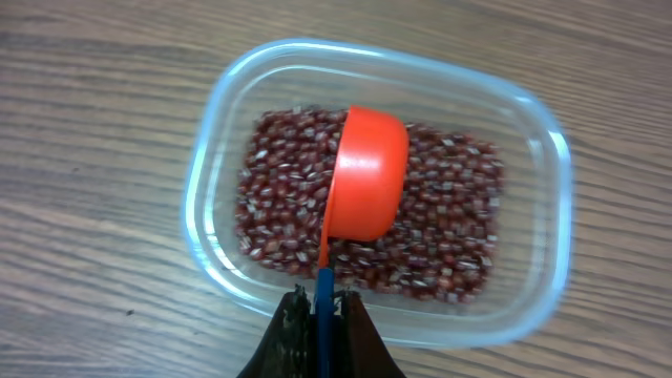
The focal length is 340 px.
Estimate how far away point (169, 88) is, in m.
0.217
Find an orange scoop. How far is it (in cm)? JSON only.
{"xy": [370, 171], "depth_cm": 13.7}
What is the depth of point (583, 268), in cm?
21.5
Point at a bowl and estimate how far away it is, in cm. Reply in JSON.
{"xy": [297, 72], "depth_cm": 15.7}
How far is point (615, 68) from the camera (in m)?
0.247
